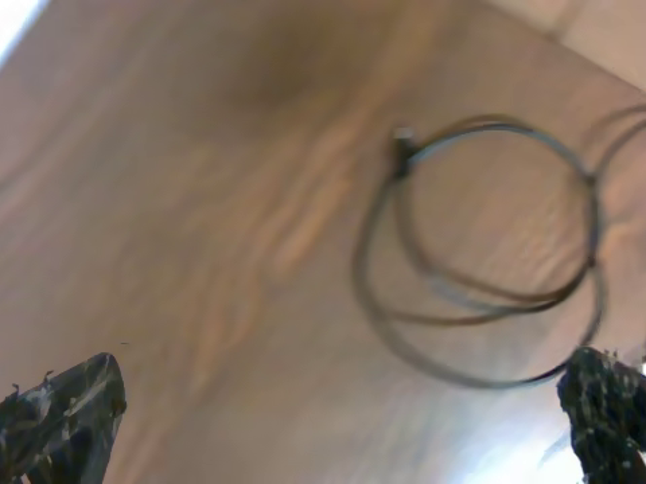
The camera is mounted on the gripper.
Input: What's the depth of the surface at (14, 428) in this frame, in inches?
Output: Approximately 2.6 in.
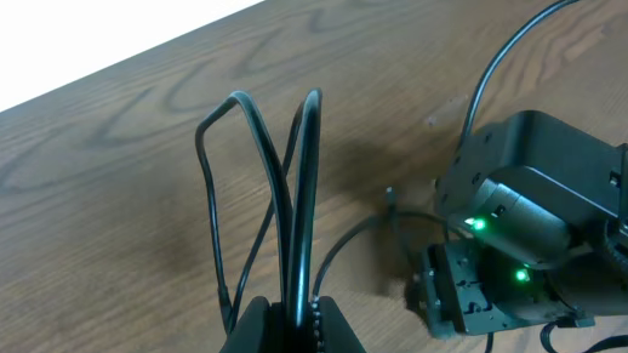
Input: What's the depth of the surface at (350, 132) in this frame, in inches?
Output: Approximately 19.2 in.
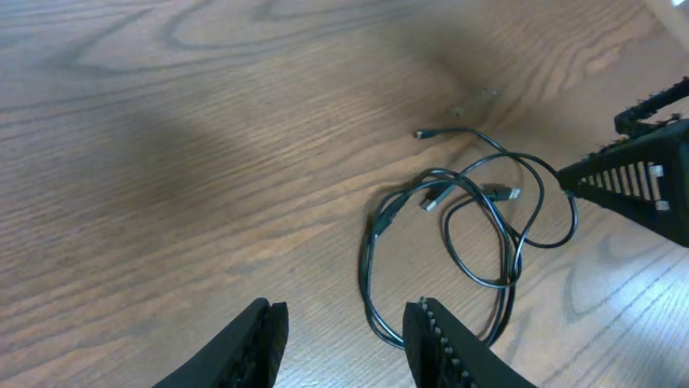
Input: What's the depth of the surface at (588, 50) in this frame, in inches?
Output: Approximately 21.5 in.
